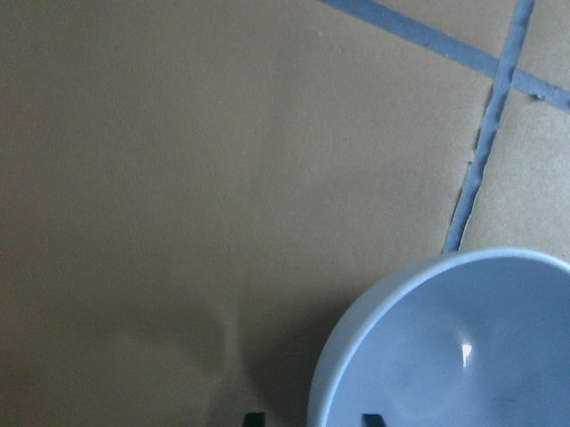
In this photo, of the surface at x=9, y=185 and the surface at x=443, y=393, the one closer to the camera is the surface at x=9, y=185.
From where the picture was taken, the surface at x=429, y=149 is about 197 mm away.
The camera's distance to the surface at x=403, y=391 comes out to 192 mm.
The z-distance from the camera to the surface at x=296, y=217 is 184 mm.
